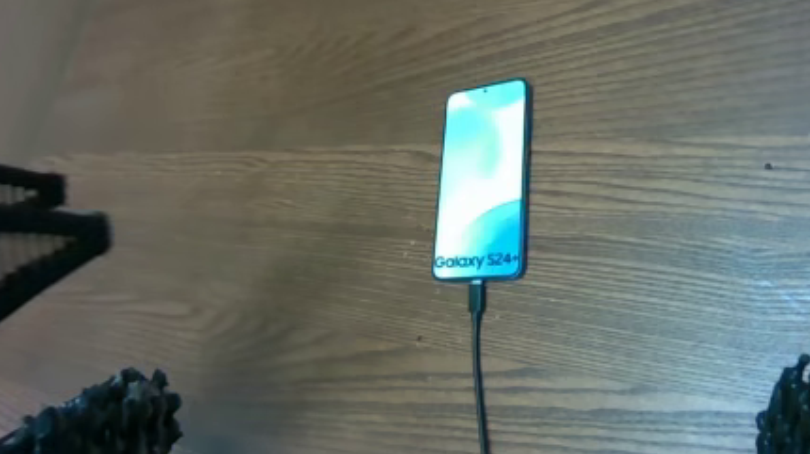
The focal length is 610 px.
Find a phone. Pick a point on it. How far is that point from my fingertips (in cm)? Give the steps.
Where the fingertips would meet: at (469, 408), depth ≈ 9.5 cm
Phone: at (486, 117), depth ≈ 48.9 cm
Forward = object depth − fingertip depth = 48.9 − 9.5 = 39.4 cm
Right of the fingertips ≈ 1.3 cm
Down from the fingertips ≈ -8.8 cm
Straight-line distance = √(forward² + right² + down²) = √(39.4² + 1.3² + (-8.8)²) = 40.4 cm
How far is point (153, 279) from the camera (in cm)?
65.1
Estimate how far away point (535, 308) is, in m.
0.42
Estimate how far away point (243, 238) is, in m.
0.60
